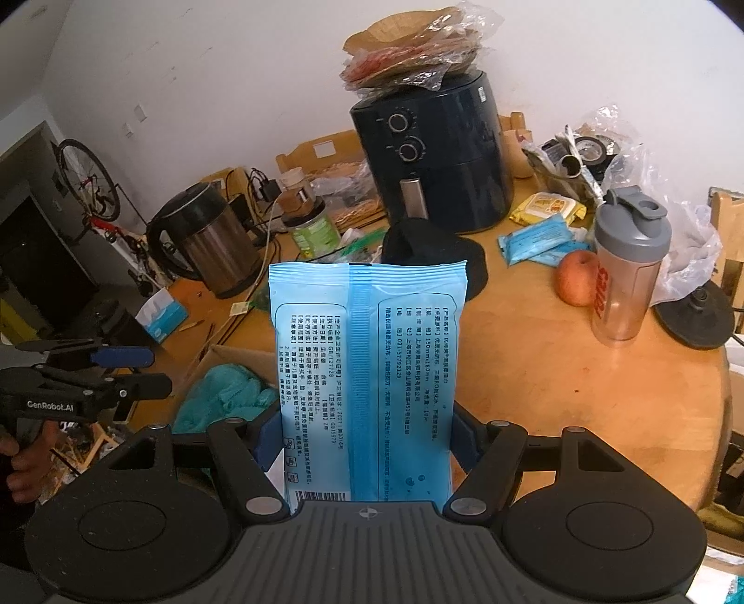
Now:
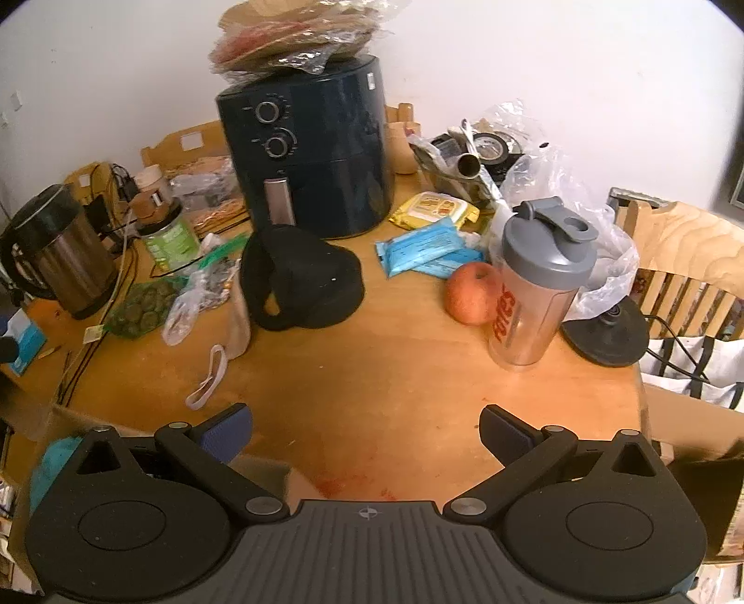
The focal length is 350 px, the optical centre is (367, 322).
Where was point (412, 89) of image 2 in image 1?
[520, 99]
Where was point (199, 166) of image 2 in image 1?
[334, 171]
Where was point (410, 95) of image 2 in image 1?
[519, 104]
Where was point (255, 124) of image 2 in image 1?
[388, 133]
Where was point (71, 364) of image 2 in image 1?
[215, 334]
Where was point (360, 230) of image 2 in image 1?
[484, 226]
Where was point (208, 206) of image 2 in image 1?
[345, 205]
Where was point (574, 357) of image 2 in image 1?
[666, 338]
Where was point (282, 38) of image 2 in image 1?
[402, 61]
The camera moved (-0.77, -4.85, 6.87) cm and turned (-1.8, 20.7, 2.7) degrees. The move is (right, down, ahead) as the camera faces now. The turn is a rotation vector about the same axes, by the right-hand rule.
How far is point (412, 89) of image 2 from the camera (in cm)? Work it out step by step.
In image 1: (520, 99)
Lens distortion: too large to triangulate
Depth by eye ≈ 62.8 cm
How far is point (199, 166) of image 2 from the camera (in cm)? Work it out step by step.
In image 1: (334, 171)
Lens distortion: too large to triangulate
Depth by eye ≈ 70.8 cm
